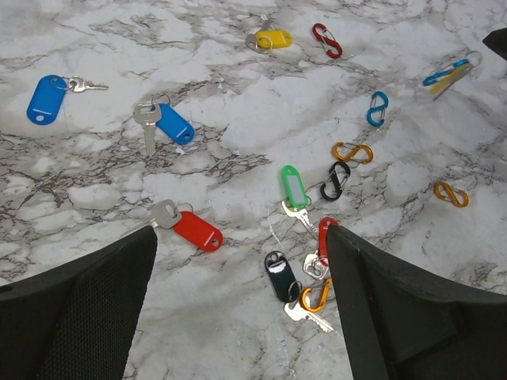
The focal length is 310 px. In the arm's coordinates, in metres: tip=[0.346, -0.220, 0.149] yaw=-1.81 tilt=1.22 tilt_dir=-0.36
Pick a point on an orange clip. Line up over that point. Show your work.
Orange clip: at (451, 191)
Where the gripper would land: (201, 262)
Offset right in the picture ≈ 0.302 m
Offset up in the picture ≈ 0.091 m
Picture right, in the arm's axes = (cos(yaw), sin(yaw)) = (cos(-1.81), sin(-1.81)) = (-0.237, -0.972)
Picture up, in the arm's axes = (-sin(yaw), cos(yaw)) = (0.972, -0.237)
Move = offset right · picture right + offset up · picture up = 0.302 · (-0.237, -0.972) + 0.091 · (0.972, -0.237) = (0.017, -0.315) m
New position = tip + move = (0.346, -0.220) + (0.017, -0.315) = (0.363, -0.535) m
Length of the move = √(0.017² + (-0.315)²) = 0.315 m
Lined up to begin with (within 0.02 m)? 0.315 ≥ 0.02, so no
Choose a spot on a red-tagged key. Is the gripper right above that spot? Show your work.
Red-tagged key: at (194, 229)
Where the gripper would land: (201, 262)
Offset right in the picture ≈ -0.008 m
Offset up in the picture ≈ 0.028 m
Picture right, in the arm's axes = (cos(yaw), sin(yaw)) = (cos(-1.81), sin(-1.81)) = (-0.237, -0.972)
Picture up, in the arm's axes = (-sin(yaw), cos(yaw)) = (0.972, -0.237)
Move = offset right · picture right + offset up · picture up = -0.008 · (-0.237, -0.972) + 0.028 · (0.972, -0.237) = (0.029, 0.001) m
New position = tip + move = (0.346, -0.220) + (0.029, 0.001) = (0.375, -0.219) m
Length of the move = √(0.029² + 0.001²) = 0.029 m
Lined up (within 0.02 m)? 0.029 ≥ 0.02, so no
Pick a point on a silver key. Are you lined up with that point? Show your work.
Silver key: at (146, 112)
Where the gripper would land: (201, 262)
Offset right in the picture ≈ -0.058 m
Offset up in the picture ≈ 0.136 m
Picture right, in the arm's axes = (cos(yaw), sin(yaw)) = (cos(-1.81), sin(-1.81)) = (-0.237, -0.972)
Picture up, in the arm's axes = (-sin(yaw), cos(yaw)) = (0.972, -0.237)
Move = offset right · picture right + offset up · picture up = -0.058 · (-0.237, -0.972) + 0.136 · (0.972, -0.237) = (0.146, 0.024) m
New position = tip + move = (0.346, -0.220) + (0.146, 0.024) = (0.492, -0.196) m
Length of the move = √(0.146² + 0.024²) = 0.148 m
Lined up (within 0.02 m)? 0.148 ≥ 0.02, so no
